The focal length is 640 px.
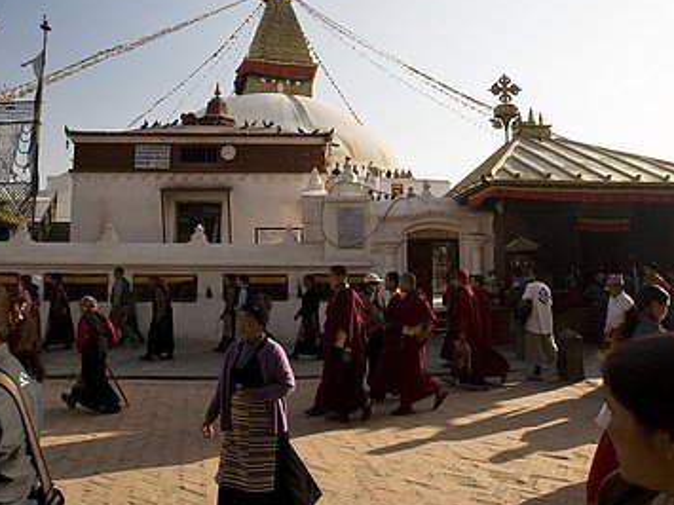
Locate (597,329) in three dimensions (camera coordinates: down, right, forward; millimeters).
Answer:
(1620, 5574, 14056)

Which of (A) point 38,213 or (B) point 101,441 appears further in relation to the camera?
(A) point 38,213

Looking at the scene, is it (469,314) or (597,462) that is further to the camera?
(469,314)

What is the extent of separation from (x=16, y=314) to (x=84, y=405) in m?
6.38

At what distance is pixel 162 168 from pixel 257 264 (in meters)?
8.76

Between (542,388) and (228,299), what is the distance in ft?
22.2

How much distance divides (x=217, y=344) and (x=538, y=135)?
10394 mm

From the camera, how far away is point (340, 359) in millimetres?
8057

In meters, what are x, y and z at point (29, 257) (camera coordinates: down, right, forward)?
(0.10, -7.42, 15.22)

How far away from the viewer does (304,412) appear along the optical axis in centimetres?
849

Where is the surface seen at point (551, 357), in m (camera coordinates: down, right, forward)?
(1.66, 3.43, 10.49)

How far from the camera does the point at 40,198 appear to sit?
2950 cm

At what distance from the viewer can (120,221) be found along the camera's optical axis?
21.7m

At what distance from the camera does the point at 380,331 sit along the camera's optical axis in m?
9.24

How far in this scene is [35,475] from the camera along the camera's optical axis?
2.60 metres

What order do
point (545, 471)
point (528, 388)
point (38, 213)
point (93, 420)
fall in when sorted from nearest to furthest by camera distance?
point (545, 471) < point (93, 420) < point (528, 388) < point (38, 213)

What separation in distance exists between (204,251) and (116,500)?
1005 centimetres

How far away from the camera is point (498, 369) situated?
32.7 ft

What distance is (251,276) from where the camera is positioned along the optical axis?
49.0 ft

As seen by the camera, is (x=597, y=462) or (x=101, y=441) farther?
(x=101, y=441)

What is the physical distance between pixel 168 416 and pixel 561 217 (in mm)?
10264

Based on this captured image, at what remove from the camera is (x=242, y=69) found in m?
39.0

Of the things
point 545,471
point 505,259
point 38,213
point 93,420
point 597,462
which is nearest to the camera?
point 597,462
